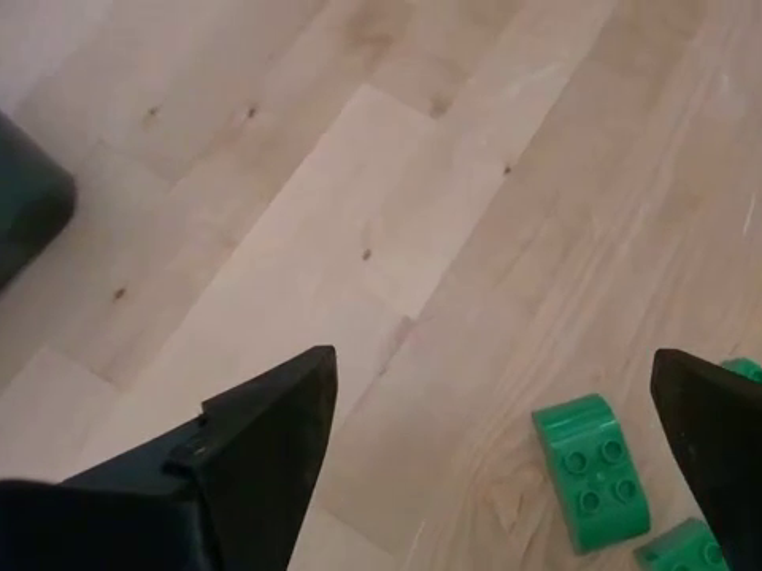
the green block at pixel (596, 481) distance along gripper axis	7.7 cm
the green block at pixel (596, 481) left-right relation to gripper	Right
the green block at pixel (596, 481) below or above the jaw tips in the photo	Below
